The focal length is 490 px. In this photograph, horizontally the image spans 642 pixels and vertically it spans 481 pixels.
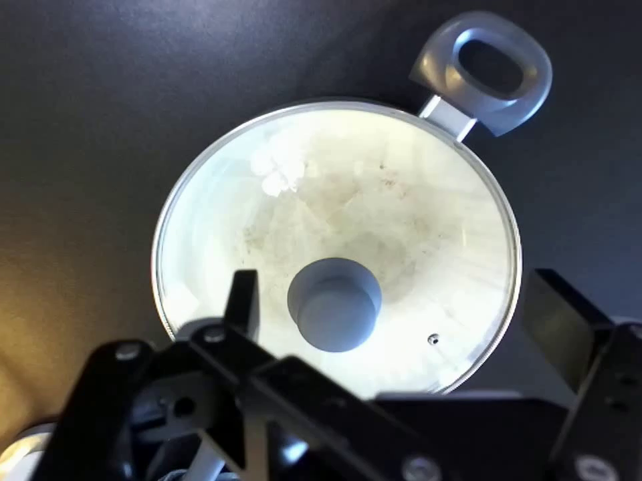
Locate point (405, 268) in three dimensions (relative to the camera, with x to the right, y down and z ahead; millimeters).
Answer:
(74, 25, 436)

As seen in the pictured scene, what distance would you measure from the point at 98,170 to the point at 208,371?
1.138 feet

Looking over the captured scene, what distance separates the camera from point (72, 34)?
0.36 meters

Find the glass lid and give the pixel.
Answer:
(333,194)

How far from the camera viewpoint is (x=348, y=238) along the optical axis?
1.393 feet

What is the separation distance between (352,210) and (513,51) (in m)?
0.17

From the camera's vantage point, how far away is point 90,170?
40.0 centimetres

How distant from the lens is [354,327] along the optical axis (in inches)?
12.54

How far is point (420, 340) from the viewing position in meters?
0.45

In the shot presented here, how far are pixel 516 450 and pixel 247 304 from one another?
73 mm

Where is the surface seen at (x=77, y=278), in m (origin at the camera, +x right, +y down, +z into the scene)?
(-0.223, 0.035, 0.440)

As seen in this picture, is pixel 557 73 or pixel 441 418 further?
pixel 557 73

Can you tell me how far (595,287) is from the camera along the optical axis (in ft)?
1.46

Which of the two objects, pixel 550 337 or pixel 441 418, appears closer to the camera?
pixel 441 418

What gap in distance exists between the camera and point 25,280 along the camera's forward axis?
1.448 feet

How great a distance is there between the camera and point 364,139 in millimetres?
388

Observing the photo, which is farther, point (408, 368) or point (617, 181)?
point (408, 368)

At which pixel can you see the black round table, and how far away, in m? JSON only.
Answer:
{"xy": [25, 113], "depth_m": 0.381}

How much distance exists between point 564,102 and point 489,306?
165 mm
